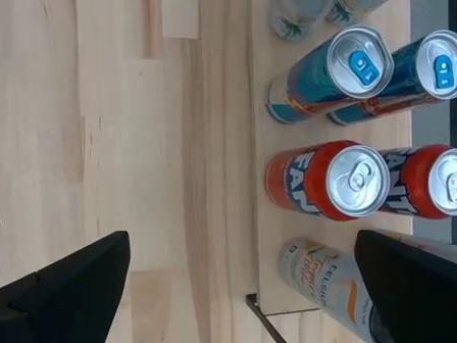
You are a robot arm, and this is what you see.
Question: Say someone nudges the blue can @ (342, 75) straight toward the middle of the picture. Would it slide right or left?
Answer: left

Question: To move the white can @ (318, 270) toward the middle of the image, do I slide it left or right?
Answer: left

